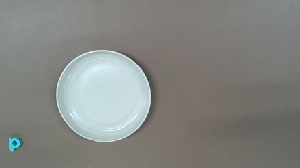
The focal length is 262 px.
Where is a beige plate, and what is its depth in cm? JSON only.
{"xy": [104, 96], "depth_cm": 56.8}
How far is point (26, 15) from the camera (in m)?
0.546
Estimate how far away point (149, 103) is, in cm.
55.5
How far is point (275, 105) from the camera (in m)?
0.577
